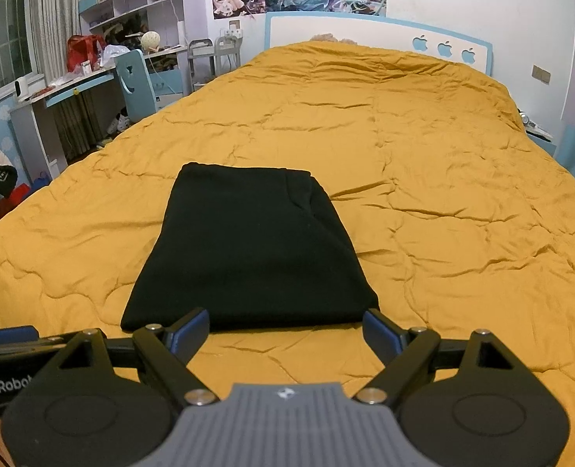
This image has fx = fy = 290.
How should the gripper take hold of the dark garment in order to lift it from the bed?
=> Pinch a fold of the fabric.
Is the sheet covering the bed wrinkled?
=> Yes, it is wrinkled.
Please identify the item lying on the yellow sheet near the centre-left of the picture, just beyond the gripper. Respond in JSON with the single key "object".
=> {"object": "black folded garment"}
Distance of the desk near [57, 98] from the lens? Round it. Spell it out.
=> one hundred forty-six centimetres
